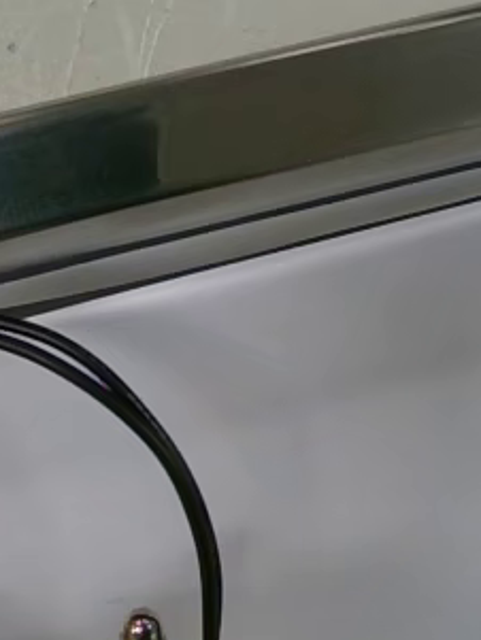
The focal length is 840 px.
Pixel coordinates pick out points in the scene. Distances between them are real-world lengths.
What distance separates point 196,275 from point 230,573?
0.151ft

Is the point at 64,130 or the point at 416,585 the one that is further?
the point at 416,585

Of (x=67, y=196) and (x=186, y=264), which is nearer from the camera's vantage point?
(x=67, y=196)

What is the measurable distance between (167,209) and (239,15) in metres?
0.040

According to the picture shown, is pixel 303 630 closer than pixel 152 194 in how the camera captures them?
No

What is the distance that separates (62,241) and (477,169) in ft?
0.194

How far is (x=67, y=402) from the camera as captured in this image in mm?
117

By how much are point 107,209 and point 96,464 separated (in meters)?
0.047

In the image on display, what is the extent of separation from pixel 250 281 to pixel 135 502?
0.120ft

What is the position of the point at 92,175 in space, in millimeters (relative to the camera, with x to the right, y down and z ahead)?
(-15, -15, 86)

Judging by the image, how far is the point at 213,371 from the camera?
0.122m

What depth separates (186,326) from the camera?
0.393 ft

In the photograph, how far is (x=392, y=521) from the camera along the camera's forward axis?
0.132m

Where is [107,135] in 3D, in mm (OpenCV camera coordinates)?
(-14, -19, 86)

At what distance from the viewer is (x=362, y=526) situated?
0.429 feet

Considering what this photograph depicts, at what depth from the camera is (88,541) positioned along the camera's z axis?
4.77 inches

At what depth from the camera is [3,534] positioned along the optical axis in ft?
0.387

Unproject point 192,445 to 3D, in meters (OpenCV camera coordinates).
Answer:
(-0.007, 0.019, 0.123)

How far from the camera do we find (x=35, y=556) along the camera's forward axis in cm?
12.0

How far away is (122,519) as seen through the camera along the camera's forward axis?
0.122 metres
